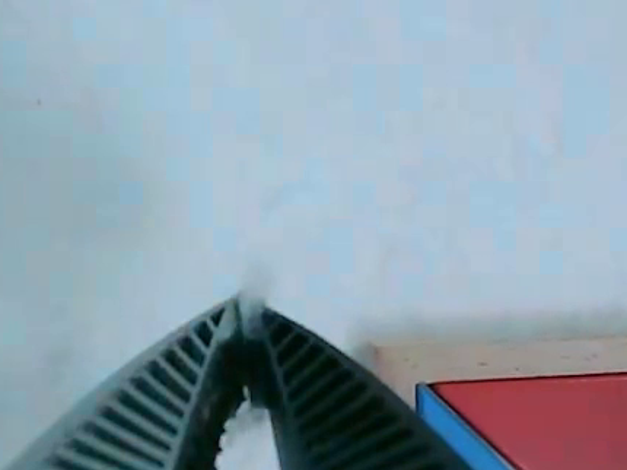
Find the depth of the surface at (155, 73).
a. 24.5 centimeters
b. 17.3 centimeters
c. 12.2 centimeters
b
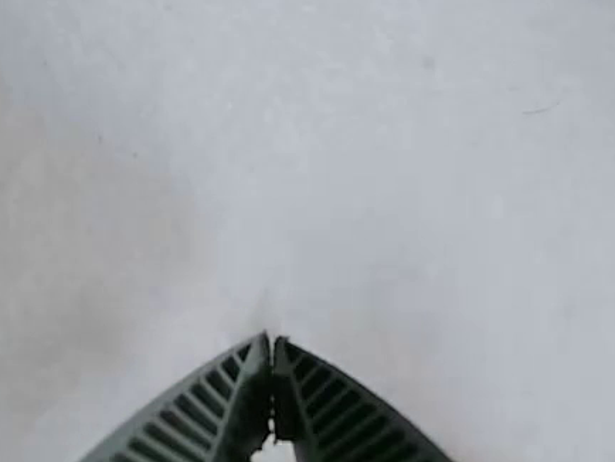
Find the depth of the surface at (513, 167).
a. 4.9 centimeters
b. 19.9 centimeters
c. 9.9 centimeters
b
